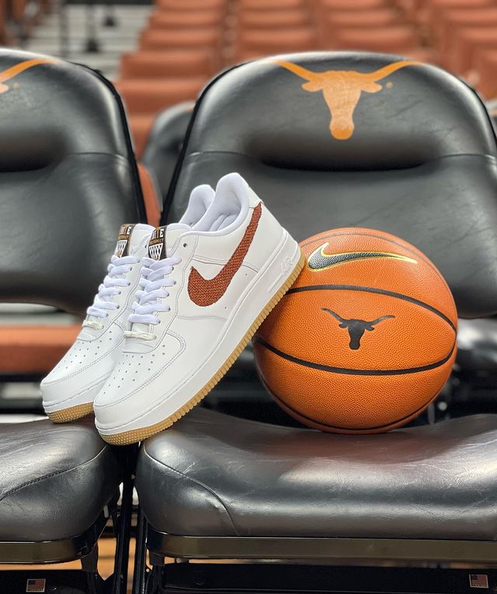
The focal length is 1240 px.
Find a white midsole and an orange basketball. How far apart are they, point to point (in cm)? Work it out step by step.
White midsole: pixel (226, 337), depth ≈ 139.2 cm
Orange basketball: pixel (359, 334), depth ≈ 137.6 cm
Offset in the image plane ≈ 14.8 cm
Depth offset = 139.2 - 137.6 = 1.6 cm
Distance = √(offset in the image plane² + depth offset²) = √(14.8² + 1.6²) = 14.9 cm
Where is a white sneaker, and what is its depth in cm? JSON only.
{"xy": [196, 310], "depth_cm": 138.8}
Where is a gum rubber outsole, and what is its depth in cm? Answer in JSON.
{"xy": [215, 379], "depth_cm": 138.6}
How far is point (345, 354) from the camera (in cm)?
137.3
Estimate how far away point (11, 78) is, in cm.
175.1
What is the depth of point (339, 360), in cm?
137.3
